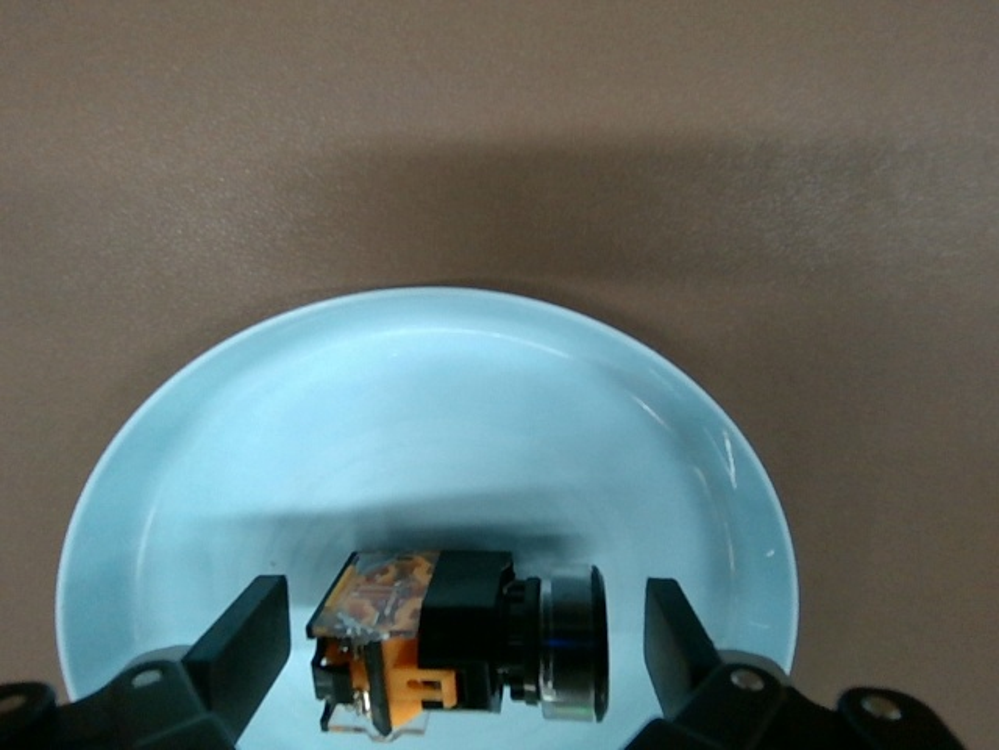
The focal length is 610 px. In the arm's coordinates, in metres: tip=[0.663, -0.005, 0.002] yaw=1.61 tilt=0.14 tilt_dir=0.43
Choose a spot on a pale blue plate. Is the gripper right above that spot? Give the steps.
Pale blue plate: at (400, 417)
Going straight down, the gripper lands at: (466, 610)
Error right in the image ≈ -0.014 m
Error up in the image ≈ 0.055 m
Image right, in the arm's axes = (cos(yaw), sin(yaw)) = (cos(1.61), sin(1.61)) = (-0.039, 0.999)
Image up, in the arm's axes = (-sin(yaw), cos(yaw)) = (-0.999, -0.039)
Move = error right × image right + error up × image up = -0.014 × (-0.039, 0.999) + 0.055 × (-0.999, -0.039) = (-0.054, -0.016) m
Goal = tip + move = (0.663, -0.005) + (-0.054, -0.016) = (0.609, -0.021) m
Length of the move = √((-0.054)² + (-0.016)²) = 0.056 m
Lined up (within 0.02 m)? 0.056 ≥ 0.02, so no
